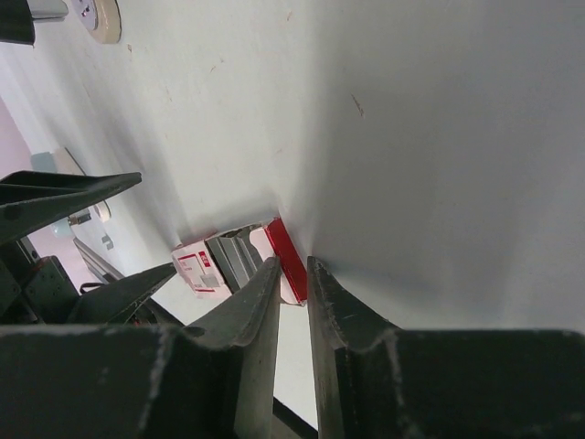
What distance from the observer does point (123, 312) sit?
0.242 meters

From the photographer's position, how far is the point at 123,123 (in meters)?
0.247

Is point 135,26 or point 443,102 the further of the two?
point 135,26

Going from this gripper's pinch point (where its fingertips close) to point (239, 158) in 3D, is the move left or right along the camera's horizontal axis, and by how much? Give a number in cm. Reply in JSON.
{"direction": "left", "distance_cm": 2.4}

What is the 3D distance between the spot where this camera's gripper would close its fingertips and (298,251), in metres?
0.009

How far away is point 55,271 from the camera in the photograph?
24.5 cm

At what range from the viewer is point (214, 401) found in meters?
0.047

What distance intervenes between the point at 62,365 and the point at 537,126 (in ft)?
0.287

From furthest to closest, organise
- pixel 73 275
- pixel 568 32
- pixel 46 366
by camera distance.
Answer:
1. pixel 73 275
2. pixel 568 32
3. pixel 46 366

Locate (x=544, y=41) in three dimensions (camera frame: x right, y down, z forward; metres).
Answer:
(0.046, -0.033, 0.066)

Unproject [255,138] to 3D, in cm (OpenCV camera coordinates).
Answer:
(-1.7, -3.3, 14.4)

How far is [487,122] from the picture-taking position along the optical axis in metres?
0.079

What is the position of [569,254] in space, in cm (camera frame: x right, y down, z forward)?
(6.0, 0.7, 7.8)

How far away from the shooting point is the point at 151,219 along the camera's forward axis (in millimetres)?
298

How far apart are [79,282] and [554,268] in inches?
33.56

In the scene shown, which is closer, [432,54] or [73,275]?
[432,54]

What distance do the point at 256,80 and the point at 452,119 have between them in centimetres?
7.3

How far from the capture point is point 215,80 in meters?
0.146

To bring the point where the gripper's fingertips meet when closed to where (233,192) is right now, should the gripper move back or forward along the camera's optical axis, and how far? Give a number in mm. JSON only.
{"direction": "forward", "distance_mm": 25}

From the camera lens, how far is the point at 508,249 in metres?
0.088

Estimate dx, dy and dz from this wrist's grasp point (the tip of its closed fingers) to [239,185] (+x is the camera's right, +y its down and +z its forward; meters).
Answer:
(-0.026, -0.034, 0.019)

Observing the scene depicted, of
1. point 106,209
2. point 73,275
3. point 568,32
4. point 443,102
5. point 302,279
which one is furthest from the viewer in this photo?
point 73,275

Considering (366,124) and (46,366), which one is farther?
(366,124)

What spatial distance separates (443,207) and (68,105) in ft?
1.205

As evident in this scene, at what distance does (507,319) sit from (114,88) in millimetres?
250

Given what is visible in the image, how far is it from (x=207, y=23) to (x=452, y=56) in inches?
3.81

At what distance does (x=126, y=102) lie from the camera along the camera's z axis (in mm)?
228
